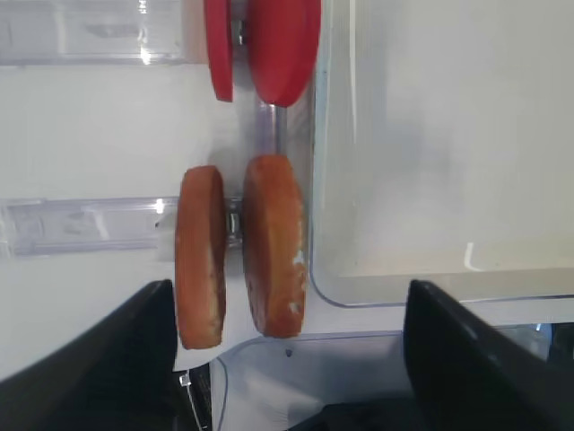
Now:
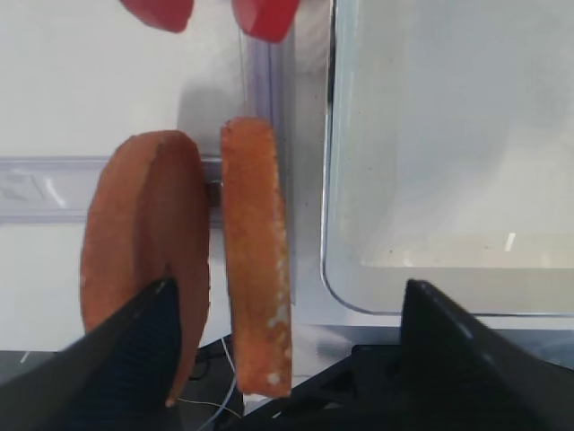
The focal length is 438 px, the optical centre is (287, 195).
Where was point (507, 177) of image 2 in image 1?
[429, 203]
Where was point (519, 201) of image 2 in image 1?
[439, 220]
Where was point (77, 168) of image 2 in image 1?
[126, 205]
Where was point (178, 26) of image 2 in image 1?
[230, 97]
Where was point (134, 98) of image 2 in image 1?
[175, 153]
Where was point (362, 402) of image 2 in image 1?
out of view
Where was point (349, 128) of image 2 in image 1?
[322, 171]
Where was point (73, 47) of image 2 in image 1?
[138, 119]
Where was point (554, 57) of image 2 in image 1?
[445, 123]
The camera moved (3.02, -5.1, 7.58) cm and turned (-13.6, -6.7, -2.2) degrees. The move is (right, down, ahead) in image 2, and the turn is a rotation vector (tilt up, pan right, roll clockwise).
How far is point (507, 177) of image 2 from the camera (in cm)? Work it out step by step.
Match in image 1: (429, 203)
Lens distortion: small
With the camera's turn undone = (429, 203) rotated by (13.6, 6.7, 2.2) degrees = (494, 102)
Shift in y = 102 - 177 = -75 px
Pixels from centre = 102 - 195 = -93 px
Depth = (focal length * move down - pixels from centre * move ahead) / shift = (438 * (-5.1) - (-93) * 7.58) / (-75) = (-2233.8 - (-704.94)) / (-75) = -1528.86 / (-75) = 20.4 cm
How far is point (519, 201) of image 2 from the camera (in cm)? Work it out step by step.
Match in image 1: (439, 220)
Lens distortion: small
With the camera's turn undone = (439, 220) rotated by (13.6, 6.7, 2.2) degrees = (503, 121)
Shift in y = 121 - 201 = -80 px
Pixels from centre = 121 - 195 = -74 px
Depth = (focal length * move down - pixels from centre * move ahead) / shift = (438 * (-5.1) - (-74) * 7.58) / (-80) = (-2233.8 - (-560.92)) / (-80) = -1672.88 / (-80) = 20.9 cm
